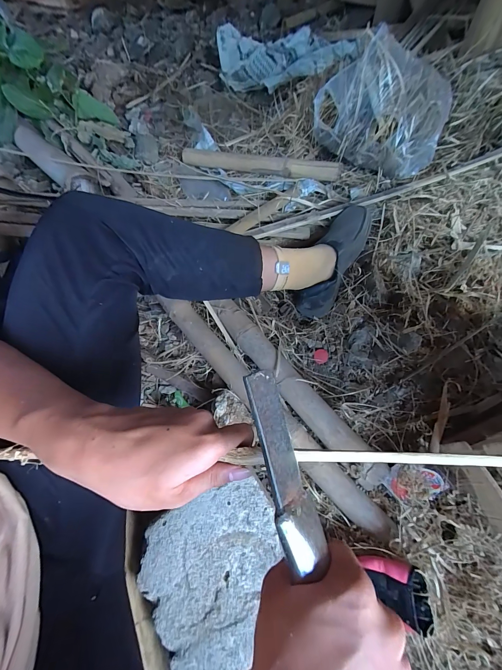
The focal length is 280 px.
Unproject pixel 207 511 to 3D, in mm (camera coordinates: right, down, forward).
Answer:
(-59, 240, 385)

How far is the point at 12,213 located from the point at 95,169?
0.720 ft

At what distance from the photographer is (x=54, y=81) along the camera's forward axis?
77.0 cm

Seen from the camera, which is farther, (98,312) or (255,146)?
(255,146)

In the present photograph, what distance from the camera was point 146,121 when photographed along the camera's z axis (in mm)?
959

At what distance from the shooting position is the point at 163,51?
3.782ft

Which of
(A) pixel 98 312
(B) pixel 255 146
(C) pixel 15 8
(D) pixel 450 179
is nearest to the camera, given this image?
(A) pixel 98 312

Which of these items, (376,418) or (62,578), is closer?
(62,578)

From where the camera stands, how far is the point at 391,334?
570mm

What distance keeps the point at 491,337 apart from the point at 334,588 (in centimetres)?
58.6

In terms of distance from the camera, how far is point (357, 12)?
110.2 centimetres

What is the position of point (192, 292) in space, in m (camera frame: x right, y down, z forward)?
(-0.099, -0.073, 0.486)

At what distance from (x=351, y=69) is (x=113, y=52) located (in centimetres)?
111.2

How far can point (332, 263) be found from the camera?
1.869 feet

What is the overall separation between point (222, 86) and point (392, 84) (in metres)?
0.71

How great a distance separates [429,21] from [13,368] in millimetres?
1482

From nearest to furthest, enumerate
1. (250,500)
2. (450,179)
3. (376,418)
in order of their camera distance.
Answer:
1. (250,500)
2. (376,418)
3. (450,179)

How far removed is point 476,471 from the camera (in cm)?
40.6

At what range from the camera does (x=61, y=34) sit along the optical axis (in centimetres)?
126.4

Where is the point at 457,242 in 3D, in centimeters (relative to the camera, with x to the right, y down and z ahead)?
(44.9, -20.2, 61.6)

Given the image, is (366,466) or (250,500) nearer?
(250,500)

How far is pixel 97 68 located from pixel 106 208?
3.631 ft

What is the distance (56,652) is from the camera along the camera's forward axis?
229mm
